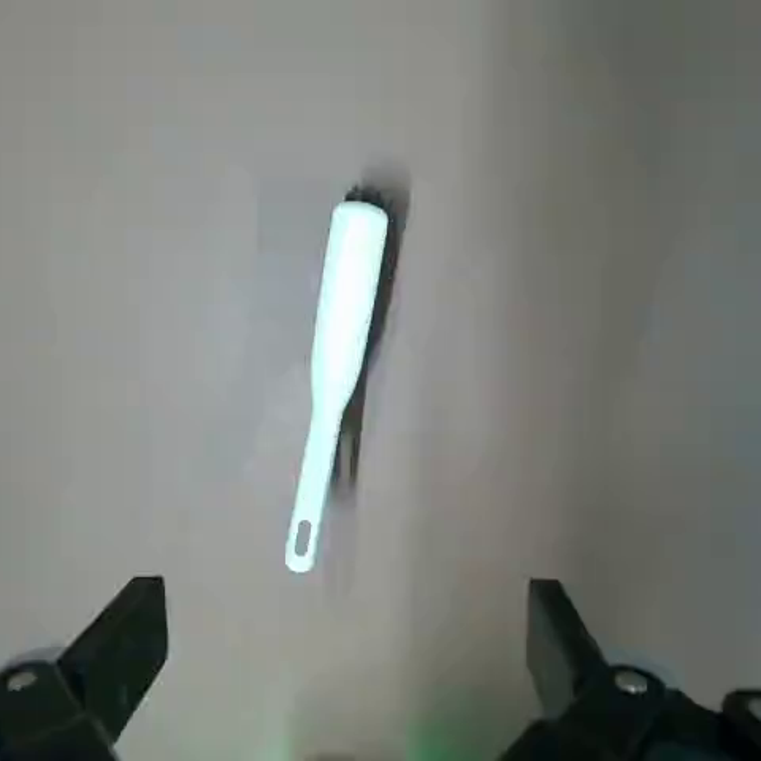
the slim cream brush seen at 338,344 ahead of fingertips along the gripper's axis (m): 0.300
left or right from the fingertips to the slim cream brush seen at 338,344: left
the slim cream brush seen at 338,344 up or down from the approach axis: up
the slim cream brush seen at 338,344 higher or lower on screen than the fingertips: higher
